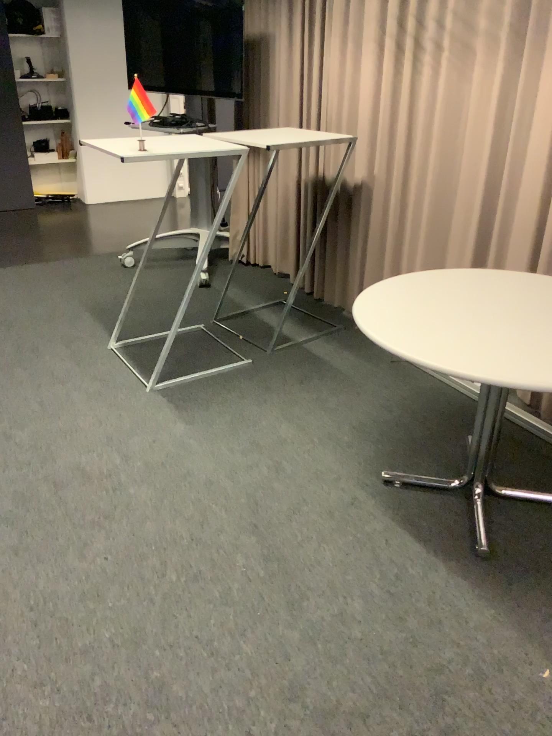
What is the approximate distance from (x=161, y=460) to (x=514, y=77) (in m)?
2.14

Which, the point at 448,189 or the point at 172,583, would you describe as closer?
the point at 172,583

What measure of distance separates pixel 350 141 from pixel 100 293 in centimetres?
199

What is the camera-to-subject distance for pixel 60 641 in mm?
1689

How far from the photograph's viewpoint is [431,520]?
7.04 ft

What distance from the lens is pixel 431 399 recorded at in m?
2.91

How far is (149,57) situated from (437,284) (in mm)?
3210

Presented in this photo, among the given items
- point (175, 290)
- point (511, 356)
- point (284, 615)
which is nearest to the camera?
point (511, 356)

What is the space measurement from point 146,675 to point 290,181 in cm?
333

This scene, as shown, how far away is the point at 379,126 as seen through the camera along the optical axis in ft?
10.7

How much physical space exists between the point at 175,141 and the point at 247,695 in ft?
7.83

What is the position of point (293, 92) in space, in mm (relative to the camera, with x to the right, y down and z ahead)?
(118, -1723, 3920)

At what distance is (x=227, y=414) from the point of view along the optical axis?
9.18ft

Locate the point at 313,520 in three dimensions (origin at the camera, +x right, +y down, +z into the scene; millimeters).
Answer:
(136, 566, 2152)

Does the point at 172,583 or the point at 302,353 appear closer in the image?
the point at 172,583

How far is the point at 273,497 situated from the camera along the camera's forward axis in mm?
2270

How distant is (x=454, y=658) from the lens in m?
1.64

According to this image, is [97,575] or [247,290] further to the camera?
[247,290]

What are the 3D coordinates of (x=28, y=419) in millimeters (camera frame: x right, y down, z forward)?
(-1096, 266, 2715)

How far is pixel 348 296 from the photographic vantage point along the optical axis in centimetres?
391

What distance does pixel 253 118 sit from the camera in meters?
4.18

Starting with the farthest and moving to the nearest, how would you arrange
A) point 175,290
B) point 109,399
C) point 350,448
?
1. point 175,290
2. point 109,399
3. point 350,448

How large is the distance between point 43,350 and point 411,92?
7.75 feet
